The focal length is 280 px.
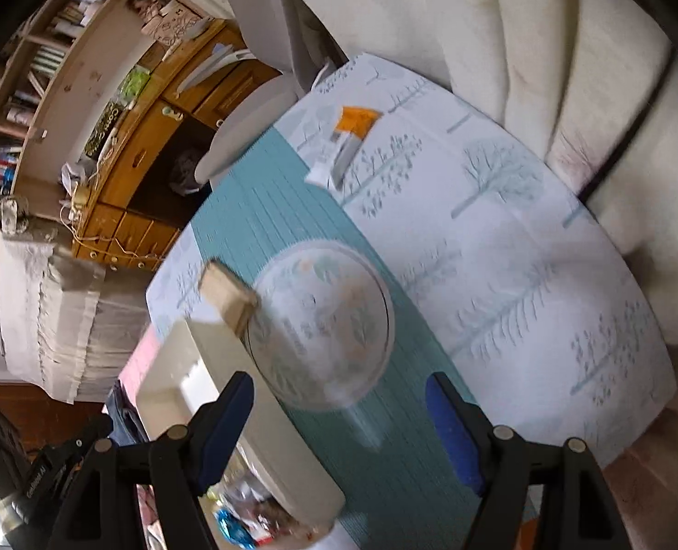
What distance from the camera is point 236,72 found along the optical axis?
780mm

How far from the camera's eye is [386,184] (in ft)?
1.024

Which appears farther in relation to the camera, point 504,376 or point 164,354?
point 164,354

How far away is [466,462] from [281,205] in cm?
36.5

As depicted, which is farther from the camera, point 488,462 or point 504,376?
point 504,376

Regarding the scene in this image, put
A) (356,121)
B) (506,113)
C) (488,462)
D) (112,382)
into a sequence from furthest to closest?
(112,382) > (356,121) > (506,113) > (488,462)

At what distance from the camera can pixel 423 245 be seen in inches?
11.16

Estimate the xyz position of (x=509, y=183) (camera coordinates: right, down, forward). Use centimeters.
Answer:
(18.1, -10.3, 25.1)

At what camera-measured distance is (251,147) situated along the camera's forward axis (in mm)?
428

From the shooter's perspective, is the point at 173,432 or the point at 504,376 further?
the point at 504,376

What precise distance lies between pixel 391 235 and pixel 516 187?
0.152 m

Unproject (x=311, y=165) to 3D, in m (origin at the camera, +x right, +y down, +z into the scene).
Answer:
(-0.037, -0.150, 0.363)

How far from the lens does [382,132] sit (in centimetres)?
32.6

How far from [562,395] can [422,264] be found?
0.205 meters

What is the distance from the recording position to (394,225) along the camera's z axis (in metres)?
0.301

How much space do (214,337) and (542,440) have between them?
0.396 m

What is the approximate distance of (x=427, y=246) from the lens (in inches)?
11.06

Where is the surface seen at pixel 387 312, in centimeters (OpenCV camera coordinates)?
(5.1, 3.9, 28.8)

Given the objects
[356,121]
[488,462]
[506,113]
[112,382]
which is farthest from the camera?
[112,382]

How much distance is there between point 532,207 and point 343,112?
266 mm

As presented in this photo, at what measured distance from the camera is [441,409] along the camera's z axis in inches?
3.57

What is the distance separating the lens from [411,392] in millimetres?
262

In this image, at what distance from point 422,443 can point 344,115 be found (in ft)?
1.340
